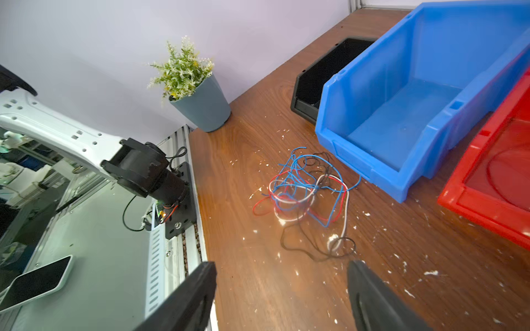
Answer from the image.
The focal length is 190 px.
Query: Sideways move to line up with the blue bin at <409, 97>, please. A rough figure will do.
Result: Right: 25 cm
Query: Teleop check: in the wrist view, should I jog up or down to line up with the blue bin at <409, 97>, and how far? A rough figure will do.
Result: Up: 4 cm
Query: Along the tool's pointing axis, how far past the tip is the blue bin at <409, 97>? A rough figure will do.
Result: Approximately 30 cm
